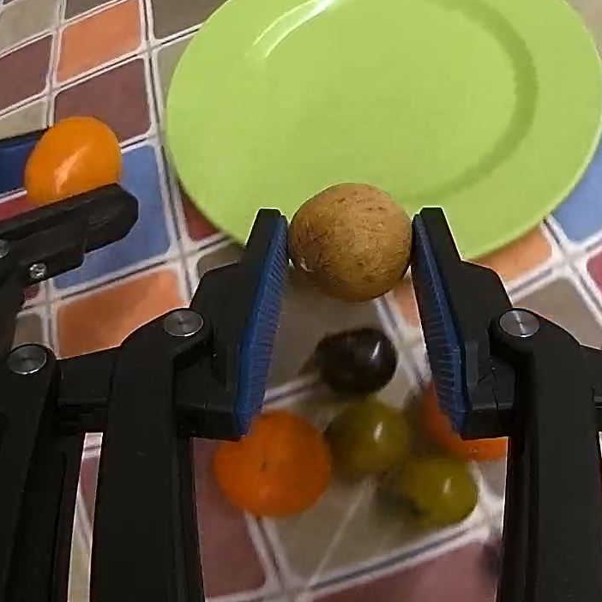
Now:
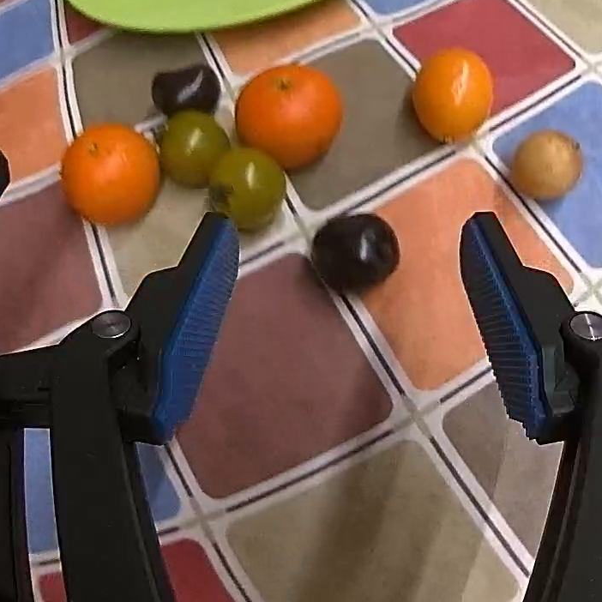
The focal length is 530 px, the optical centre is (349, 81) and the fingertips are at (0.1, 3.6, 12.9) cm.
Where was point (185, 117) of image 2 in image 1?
[366, 412]
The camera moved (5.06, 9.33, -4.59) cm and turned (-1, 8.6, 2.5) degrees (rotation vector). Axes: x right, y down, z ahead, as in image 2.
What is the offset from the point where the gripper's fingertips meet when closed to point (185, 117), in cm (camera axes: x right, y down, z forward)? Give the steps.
In image 1: (366, 412)
Lens distortion: too large to triangulate
Depth ≈ 19.5 cm
Right of the camera ≈ -6.3 cm
Down from the camera ≈ 1.4 cm
From the fingertips = (right, down, depth) - fingertips = (-6.3, 1.4, 19.5) - (0.1, 3.6, 12.9) = (-6.4, -2.2, 6.6) cm
If I closed now, would that point be between the fingertips? no
